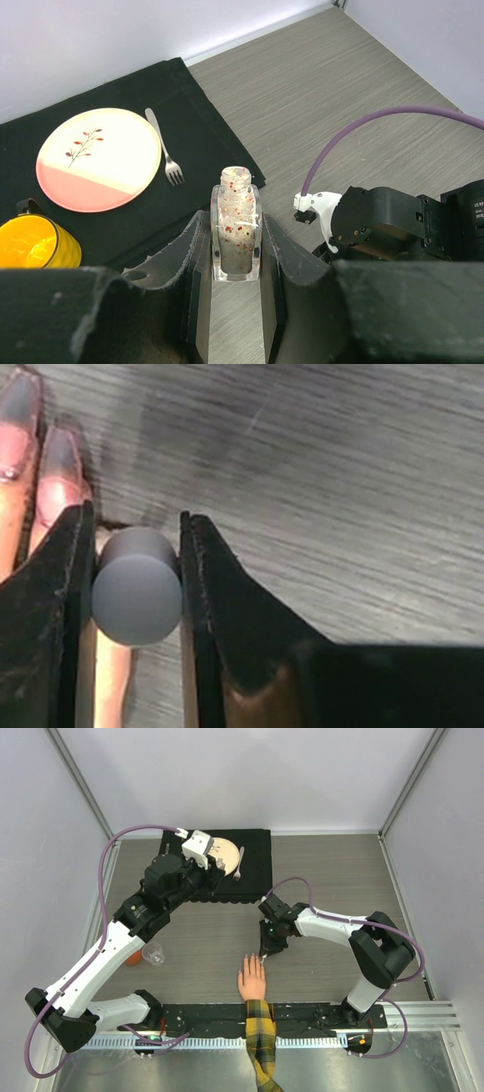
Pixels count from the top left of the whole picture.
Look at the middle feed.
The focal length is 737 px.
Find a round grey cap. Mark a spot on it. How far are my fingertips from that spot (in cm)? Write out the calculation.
Where the fingertips would meet: pixel (144, 528), depth ≈ 14.9 cm
Round grey cap: pixel (138, 589), depth ≈ 12.0 cm
Ahead = object depth - fingertip depth = 12.0 - 14.9 = -2.9 cm
Right of the fingertips ≈ -0.1 cm
Down from the fingertips ≈ 0.7 cm
Straight-line distance = √(ahead² + right² + down²) = √((-2.9)² + (-0.1)² + 0.7²) = 3.0 cm
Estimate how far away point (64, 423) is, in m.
0.155
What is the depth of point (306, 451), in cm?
13.9
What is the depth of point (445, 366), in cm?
11.9
